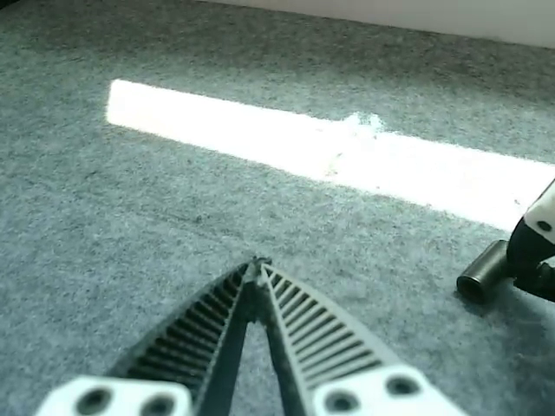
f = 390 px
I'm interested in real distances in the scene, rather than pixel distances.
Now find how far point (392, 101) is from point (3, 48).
about 38.6cm
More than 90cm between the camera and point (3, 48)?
nope
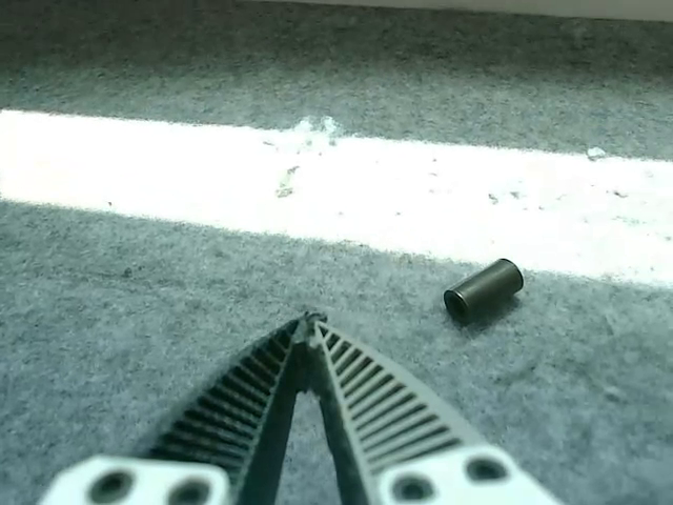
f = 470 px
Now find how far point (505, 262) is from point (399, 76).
about 18.3cm
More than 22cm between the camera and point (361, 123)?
yep
